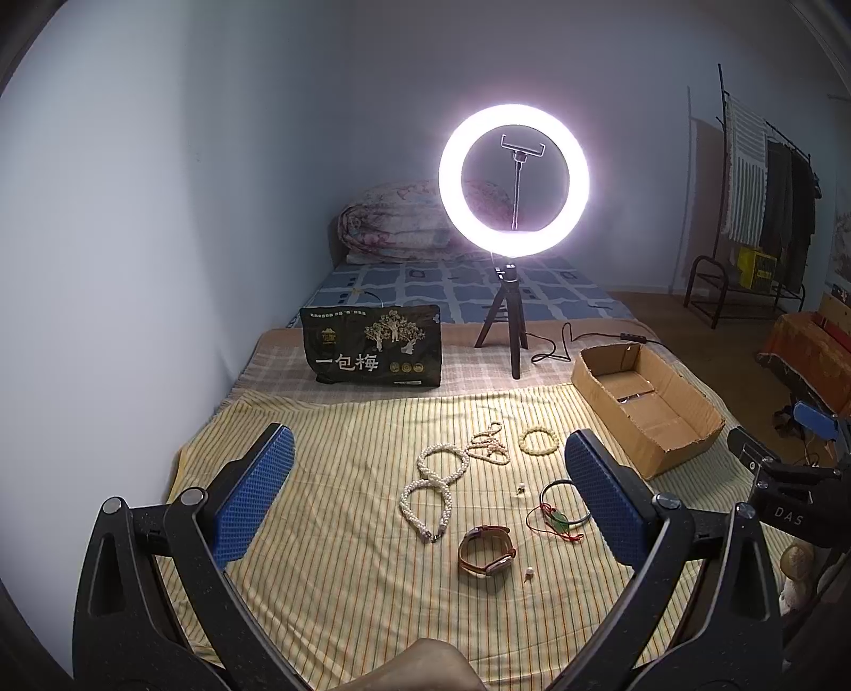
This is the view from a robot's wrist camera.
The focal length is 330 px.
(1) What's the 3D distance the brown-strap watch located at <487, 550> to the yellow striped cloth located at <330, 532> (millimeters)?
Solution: Approx. 178 millimeters
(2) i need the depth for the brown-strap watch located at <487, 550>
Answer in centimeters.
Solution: Approx. 29.8 centimeters
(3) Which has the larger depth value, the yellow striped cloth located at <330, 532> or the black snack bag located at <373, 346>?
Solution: The black snack bag
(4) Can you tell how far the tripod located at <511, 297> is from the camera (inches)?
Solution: Approx. 22.7 inches
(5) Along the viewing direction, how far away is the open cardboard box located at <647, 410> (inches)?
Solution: Approx. 18.3 inches
